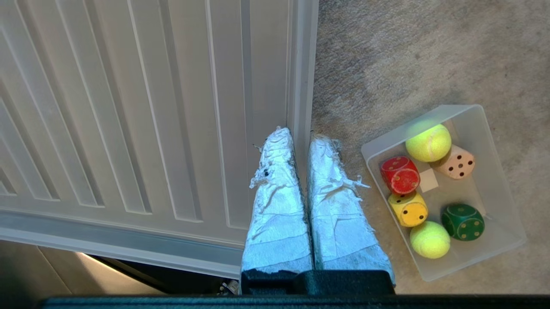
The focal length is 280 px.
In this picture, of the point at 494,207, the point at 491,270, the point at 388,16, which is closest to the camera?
the point at 388,16

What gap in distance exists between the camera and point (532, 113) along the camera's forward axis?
46.2 centimetres

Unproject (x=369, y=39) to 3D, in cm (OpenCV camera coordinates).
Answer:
(14.6, -18.5, 43.1)

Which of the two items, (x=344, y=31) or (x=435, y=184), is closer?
(x=344, y=31)

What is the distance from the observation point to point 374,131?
0.48m

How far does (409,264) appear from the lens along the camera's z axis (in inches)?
22.15

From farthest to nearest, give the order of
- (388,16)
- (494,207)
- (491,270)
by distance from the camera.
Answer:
(491,270)
(494,207)
(388,16)

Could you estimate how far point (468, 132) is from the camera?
44.6cm

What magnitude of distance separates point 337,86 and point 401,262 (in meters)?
0.38

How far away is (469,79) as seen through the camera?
44.8 centimetres

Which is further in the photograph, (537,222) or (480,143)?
(537,222)

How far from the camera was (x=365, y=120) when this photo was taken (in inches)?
18.60

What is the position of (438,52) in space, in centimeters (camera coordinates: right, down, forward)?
(25.9, -16.7, 43.6)

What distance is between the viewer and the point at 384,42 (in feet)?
1.42

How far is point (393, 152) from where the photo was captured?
488 millimetres

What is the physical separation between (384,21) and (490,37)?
0.556ft

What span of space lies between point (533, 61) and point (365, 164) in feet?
1.00

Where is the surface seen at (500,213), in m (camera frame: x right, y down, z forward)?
(0.389, 0.096, 0.476)

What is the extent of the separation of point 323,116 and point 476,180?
0.956 feet

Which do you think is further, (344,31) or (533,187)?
(533,187)

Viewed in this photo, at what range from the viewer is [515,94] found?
454 millimetres

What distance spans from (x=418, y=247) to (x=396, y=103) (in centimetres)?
26.1

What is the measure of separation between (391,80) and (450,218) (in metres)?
0.27
